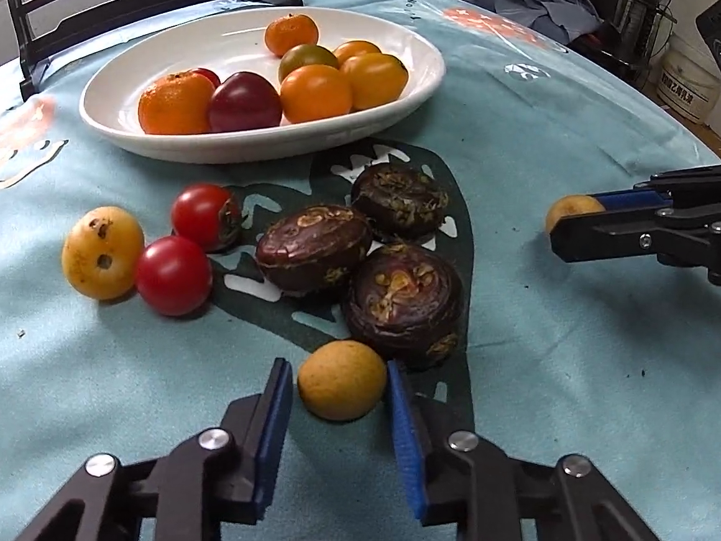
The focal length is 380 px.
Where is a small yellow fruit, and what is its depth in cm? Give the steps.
Position in the image: (342, 380)
Edge pixels: (297, 380), (386, 380)
Apparent size = 386 - 297 = 89 px
Physical size ≈ 2.7 cm
Depth = focal length * physical size / apparent size = 380 * 2.7 / 89 = 11.5 cm
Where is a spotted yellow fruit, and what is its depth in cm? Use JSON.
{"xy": [102, 253], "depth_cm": 12.8}
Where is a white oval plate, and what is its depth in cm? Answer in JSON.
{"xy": [114, 113], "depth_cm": 21.1}
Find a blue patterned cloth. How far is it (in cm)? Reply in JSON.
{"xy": [555, 175], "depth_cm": 20.4}
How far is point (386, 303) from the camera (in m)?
0.123
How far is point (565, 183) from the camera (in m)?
0.200
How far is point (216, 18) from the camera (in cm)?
29.5
